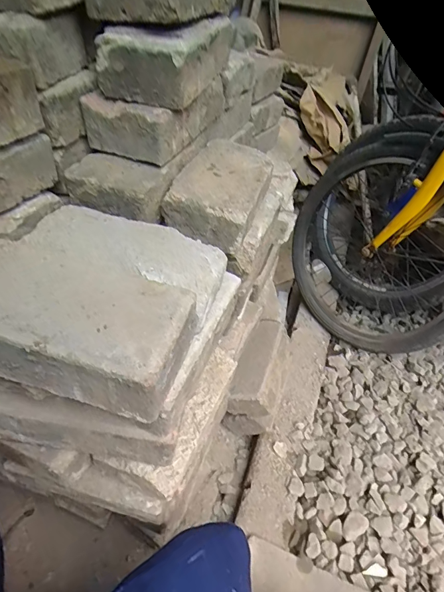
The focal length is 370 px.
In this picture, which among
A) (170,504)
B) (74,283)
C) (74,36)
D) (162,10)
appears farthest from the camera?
(170,504)

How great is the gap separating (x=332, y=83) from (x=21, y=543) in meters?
1.661

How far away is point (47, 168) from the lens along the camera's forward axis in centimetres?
41.4

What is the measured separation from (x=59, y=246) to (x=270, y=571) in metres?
0.617

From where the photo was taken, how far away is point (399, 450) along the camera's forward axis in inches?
29.09

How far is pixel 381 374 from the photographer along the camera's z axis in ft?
2.814

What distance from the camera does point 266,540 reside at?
2.108ft

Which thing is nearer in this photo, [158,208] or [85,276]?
[85,276]

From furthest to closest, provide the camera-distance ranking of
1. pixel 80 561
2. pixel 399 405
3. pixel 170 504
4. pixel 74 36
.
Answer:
pixel 399 405
pixel 80 561
pixel 170 504
pixel 74 36

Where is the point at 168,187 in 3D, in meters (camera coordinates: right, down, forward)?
(-0.066, -0.133, 0.452)

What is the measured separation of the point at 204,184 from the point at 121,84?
0.142 metres

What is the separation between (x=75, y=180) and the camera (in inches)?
16.80

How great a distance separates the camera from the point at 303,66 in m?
1.488

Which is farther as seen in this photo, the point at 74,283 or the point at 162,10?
the point at 162,10

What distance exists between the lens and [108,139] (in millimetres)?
444

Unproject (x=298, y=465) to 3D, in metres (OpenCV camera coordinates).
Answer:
(0.154, 0.339, 0.740)

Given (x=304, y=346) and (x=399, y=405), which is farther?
(x=304, y=346)

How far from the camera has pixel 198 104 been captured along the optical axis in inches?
18.85

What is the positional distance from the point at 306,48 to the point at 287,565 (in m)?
1.749

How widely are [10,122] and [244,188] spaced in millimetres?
260

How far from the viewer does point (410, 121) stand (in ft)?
2.952

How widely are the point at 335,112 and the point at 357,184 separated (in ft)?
0.864

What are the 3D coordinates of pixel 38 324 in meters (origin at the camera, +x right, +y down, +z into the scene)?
(-0.142, 0.022, 0.285)
